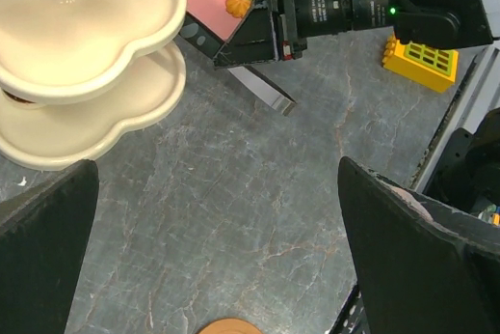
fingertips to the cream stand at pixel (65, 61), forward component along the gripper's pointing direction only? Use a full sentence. Depth-wise, along the approach, the cream stand lies in front of the fingers by 20.1 cm.
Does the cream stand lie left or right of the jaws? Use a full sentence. The side of the gripper that the cream stand is on is the left.
